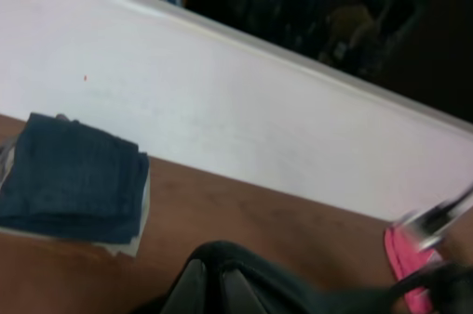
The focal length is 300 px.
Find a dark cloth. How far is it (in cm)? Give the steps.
Position in the image: (71, 196)
Endpoints: (12, 168), (141, 194)
Size in pixels = √((141 − 12)² + (194 − 168)²) = 132 px
True size ≈ 23.4 cm
Distance from the camera = focal length × true size / size in pixels = 300 × 23.4 / 132 = 53.2 cm
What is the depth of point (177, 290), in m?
0.072
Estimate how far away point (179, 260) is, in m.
0.616
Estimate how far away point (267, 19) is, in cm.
111.1
